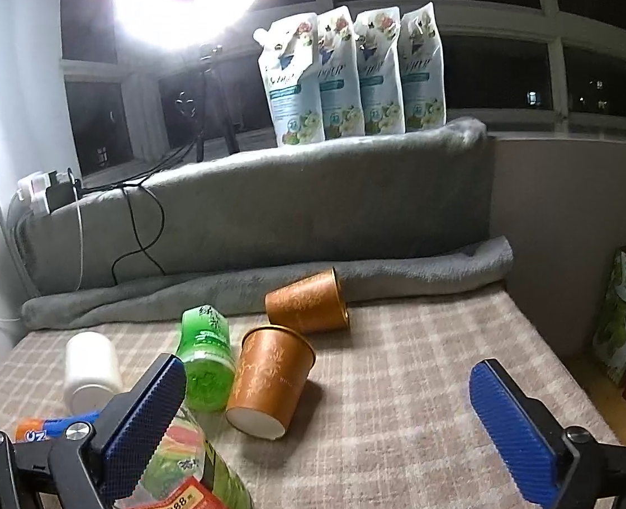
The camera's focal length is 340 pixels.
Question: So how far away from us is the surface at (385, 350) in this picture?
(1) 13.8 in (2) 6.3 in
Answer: 1

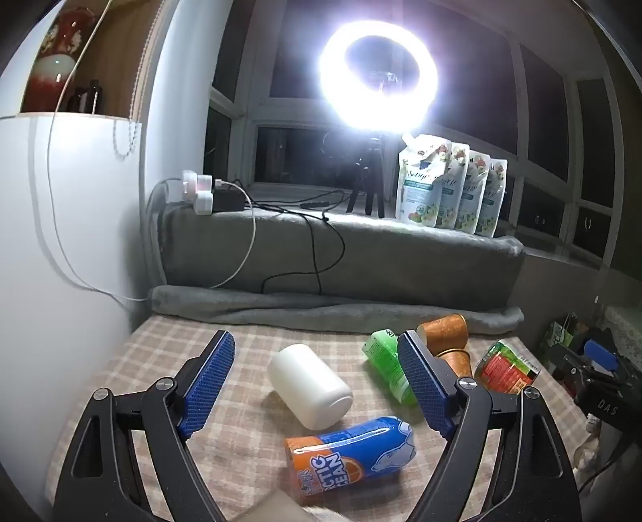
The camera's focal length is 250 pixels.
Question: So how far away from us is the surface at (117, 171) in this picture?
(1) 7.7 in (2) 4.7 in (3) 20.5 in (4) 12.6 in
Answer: 4

